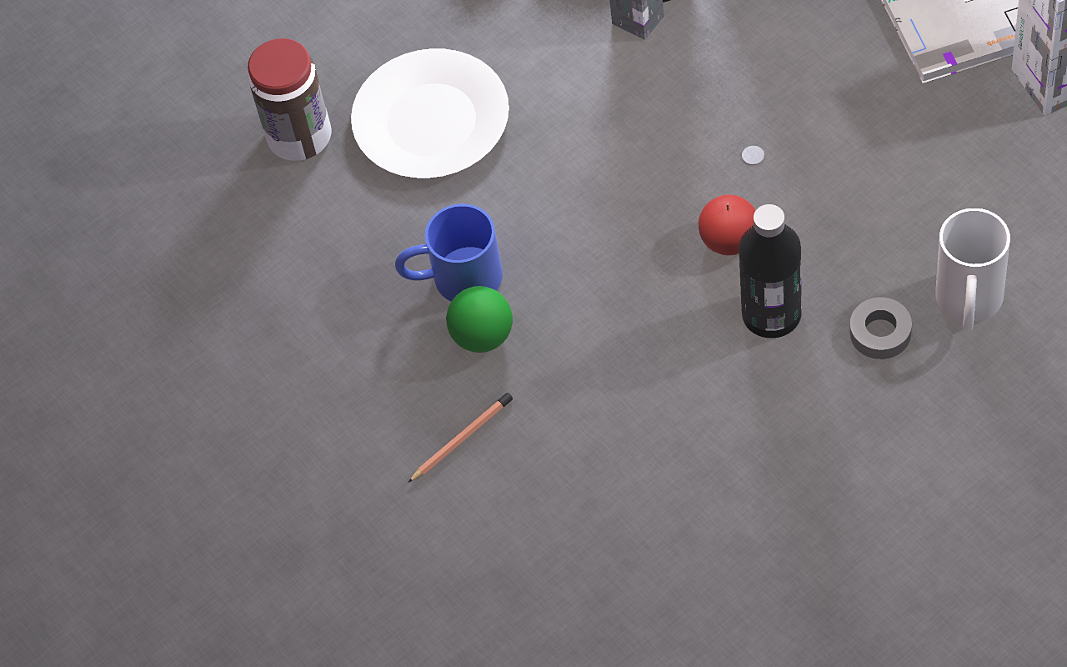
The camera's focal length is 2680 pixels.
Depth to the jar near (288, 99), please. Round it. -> Around 2.8 m
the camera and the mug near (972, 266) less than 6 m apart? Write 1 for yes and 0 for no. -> 1
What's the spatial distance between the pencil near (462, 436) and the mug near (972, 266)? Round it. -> Around 0.5 m
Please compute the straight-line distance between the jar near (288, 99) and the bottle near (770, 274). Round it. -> Around 0.6 m
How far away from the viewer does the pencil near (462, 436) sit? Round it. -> Around 2.7 m
